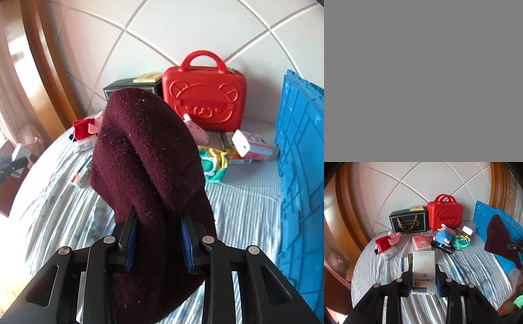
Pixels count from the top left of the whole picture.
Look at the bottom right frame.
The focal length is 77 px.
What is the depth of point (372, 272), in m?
0.366
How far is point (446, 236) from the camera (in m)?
0.448
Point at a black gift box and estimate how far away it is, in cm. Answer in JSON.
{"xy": [408, 222], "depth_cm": 54.1}
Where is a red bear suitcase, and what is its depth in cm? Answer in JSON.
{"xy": [445, 215], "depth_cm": 51.7}
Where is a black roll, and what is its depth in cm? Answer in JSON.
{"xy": [442, 247], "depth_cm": 45.7}
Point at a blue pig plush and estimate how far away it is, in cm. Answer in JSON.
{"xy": [443, 236], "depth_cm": 44.9}
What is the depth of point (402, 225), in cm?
55.4
